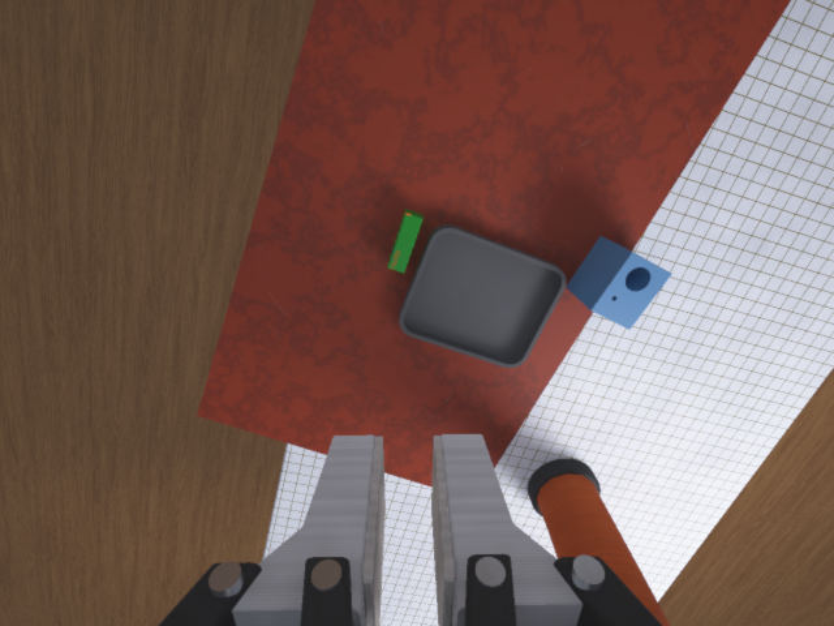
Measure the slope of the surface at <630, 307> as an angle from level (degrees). Approximately 0°
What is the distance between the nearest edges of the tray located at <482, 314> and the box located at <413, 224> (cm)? Approximately 1.3 cm
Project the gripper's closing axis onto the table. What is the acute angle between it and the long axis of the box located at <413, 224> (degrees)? Approximately 71°
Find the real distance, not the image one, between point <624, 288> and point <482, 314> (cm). Approximately 14.1 cm
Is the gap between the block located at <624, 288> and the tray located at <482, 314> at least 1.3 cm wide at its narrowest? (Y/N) N
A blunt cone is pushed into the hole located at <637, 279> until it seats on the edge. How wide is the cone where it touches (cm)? Approximately 2.3 cm
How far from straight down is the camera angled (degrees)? Approximately 23°
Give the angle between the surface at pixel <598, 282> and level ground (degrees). Approximately 90°
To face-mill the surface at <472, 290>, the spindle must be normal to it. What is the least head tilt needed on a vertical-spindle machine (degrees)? Approximately 0°
